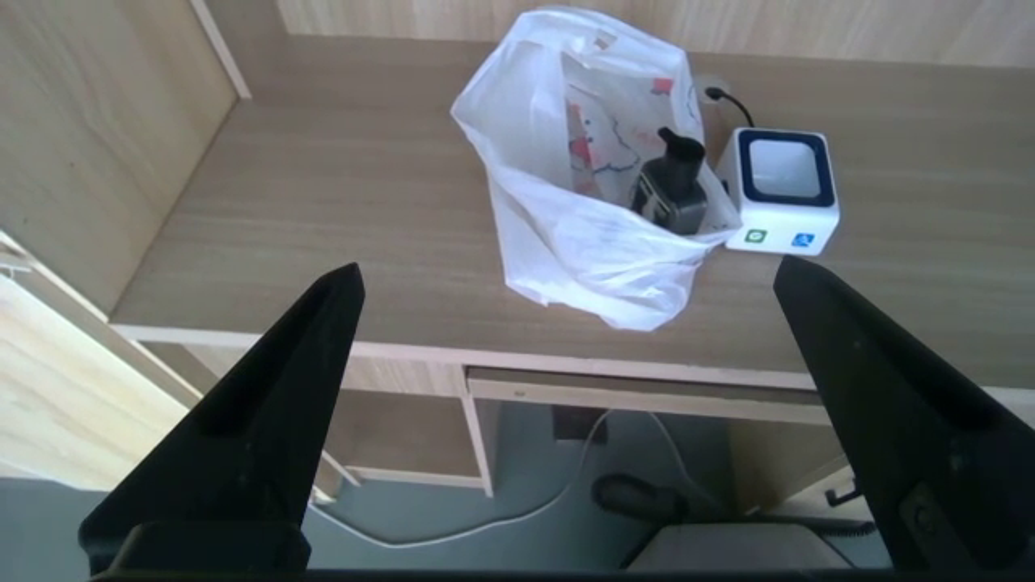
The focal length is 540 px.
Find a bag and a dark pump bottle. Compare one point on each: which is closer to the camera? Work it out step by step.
Bag: at (579, 86), depth ≈ 61.8 cm
Dark pump bottle: at (670, 199), depth ≈ 44.8 cm
Depths: 44.8 < 61.8
Closer to the camera: dark pump bottle
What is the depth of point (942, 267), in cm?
53.4
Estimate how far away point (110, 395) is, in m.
0.613
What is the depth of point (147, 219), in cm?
53.6
